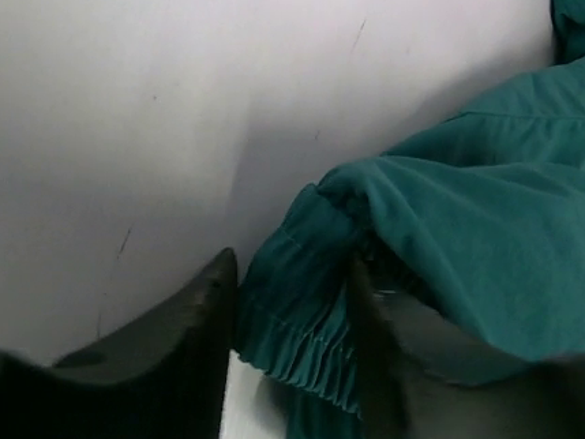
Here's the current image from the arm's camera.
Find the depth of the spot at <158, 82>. about 12.5 centimeters
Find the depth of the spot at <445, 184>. about 16.7 centimeters
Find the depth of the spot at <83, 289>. about 11.8 centimeters
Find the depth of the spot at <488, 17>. about 28.2 centimeters
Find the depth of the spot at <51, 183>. about 10.8 centimeters
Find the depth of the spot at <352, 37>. about 18.4 centimeters
